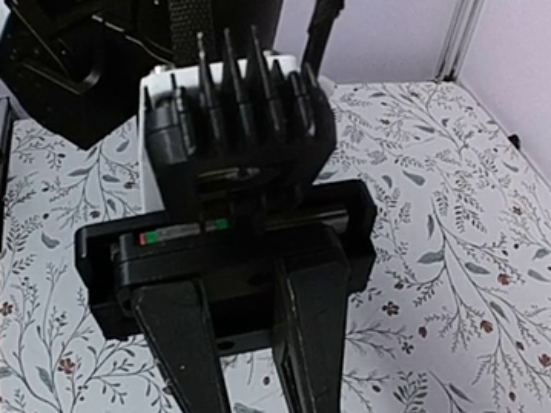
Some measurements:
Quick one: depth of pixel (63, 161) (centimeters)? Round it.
Pixel (63, 161) appears at a camera distance of 61 cm.
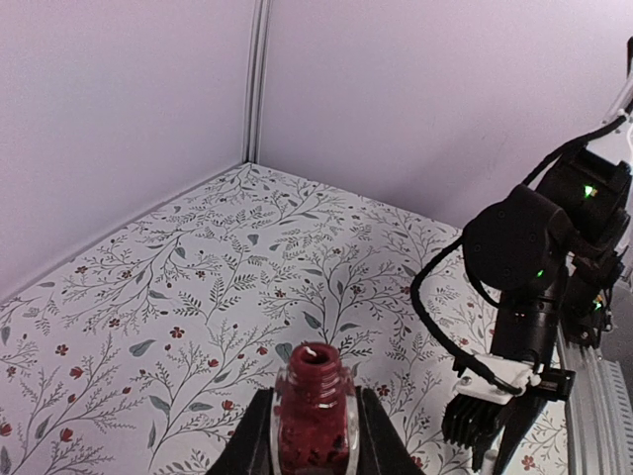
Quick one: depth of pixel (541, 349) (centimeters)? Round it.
Pixel (541, 349) appears at a camera distance of 21 cm.
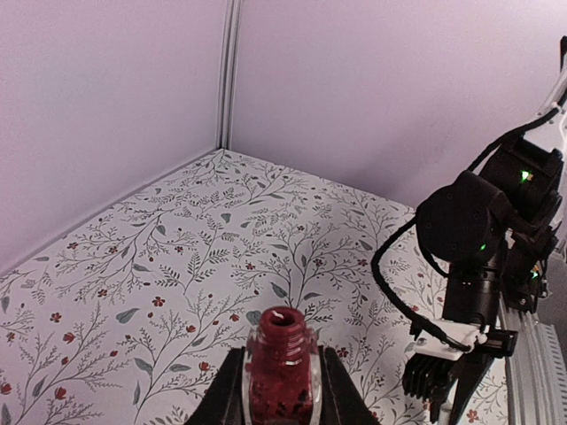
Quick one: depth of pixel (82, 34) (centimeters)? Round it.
Pixel (82, 34) appears at a camera distance of 35 cm.
